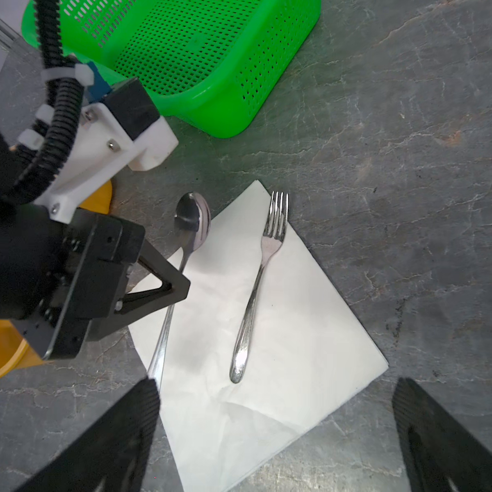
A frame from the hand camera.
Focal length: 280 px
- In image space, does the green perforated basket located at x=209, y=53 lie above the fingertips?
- Yes.
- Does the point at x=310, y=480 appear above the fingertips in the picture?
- No.
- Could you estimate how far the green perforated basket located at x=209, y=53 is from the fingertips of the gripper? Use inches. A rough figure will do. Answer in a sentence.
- Measured from the fingertips, the green perforated basket located at x=209, y=53 is 16 in away.
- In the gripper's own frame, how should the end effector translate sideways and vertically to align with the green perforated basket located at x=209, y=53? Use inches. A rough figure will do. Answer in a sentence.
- To center the green perforated basket located at x=209, y=53 on the tool axis, the gripper moves 3 in left and 5 in up.
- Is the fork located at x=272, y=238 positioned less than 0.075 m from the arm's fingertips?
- no
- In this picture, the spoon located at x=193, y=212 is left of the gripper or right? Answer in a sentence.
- Relative to the end effector, the spoon located at x=193, y=212 falls on the left.
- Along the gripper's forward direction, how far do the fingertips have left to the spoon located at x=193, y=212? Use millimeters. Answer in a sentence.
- Only counting the approach direction, the spoon located at x=193, y=212 is forward of the fingertip plane by 147 mm.
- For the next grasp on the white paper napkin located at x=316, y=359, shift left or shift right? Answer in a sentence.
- The lateral correction needed for the white paper napkin located at x=316, y=359 is to the right.
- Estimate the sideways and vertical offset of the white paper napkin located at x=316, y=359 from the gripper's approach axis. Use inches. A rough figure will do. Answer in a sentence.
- The alignment correction needed for the white paper napkin located at x=316, y=359 in the end effector's frame is 1 in right and 4 in down.
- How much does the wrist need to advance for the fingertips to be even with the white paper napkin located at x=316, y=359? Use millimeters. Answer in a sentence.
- The forward distance from the fingertips along the gripper's pointing direction to the white paper napkin located at x=316, y=359 is 98 mm.
